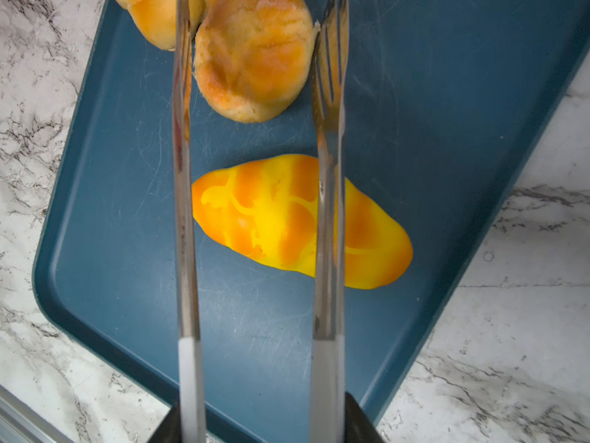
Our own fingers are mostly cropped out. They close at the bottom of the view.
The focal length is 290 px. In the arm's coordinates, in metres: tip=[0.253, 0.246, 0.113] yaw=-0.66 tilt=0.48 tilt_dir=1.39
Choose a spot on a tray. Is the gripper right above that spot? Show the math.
Tray: pixel (127, 268)
Where the gripper would land: (299, 326)
Error right in the picture ≈ -0.132 m
Error up in the picture ≈ 0.031 m
Picture right, in the arm's axes = (cos(yaw), sin(yaw)) = (cos(-0.66), sin(-0.66)) = (0.790, -0.613)
Picture up, in the arm's axes = (-sin(yaw), cos(yaw)) = (0.613, 0.790)
Move = error right × picture right + error up × picture up = -0.132 × (0.790, -0.613) + 0.031 × (0.613, 0.790) = (-0.085, 0.105) m
Target = tip + move = (0.253, 0.246) + (-0.085, 0.105) = (0.168, 0.351) m
Distance to move = √((-0.085)² + 0.105²) = 0.135 m
Lined up (within 0.02 m)? 0.135 ≥ 0.02, so no
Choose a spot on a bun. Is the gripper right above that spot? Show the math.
Bun: pixel (252, 60)
Where the gripper would land: (299, 326)
Error right in the picture ≈ -0.021 m
Error up in the picture ≈ 0.138 m
Picture right, in the arm's axes = (cos(yaw), sin(yaw)) = (cos(-0.66), sin(-0.66)) = (0.790, -0.613)
Picture up, in the arm's axes = (-sin(yaw), cos(yaw)) = (0.613, 0.790)
Move = error right × picture right + error up × picture up = -0.021 × (0.790, -0.613) + 0.138 × (0.613, 0.790) = (0.068, 0.122) m
Target = tip + move = (0.253, 0.246) + (0.068, 0.122) = (0.321, 0.368) m
Distance to move = √(0.068² + 0.122²) = 0.140 m
Lined up (within 0.02 m)? 0.140 ≥ 0.02, so no
